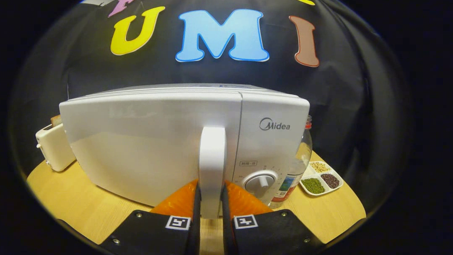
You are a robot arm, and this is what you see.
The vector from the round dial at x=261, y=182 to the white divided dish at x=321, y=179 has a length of 27.2 cm.
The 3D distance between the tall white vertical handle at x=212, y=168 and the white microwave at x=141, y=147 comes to 7.8 cm.
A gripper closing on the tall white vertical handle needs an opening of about 1.9 cm.
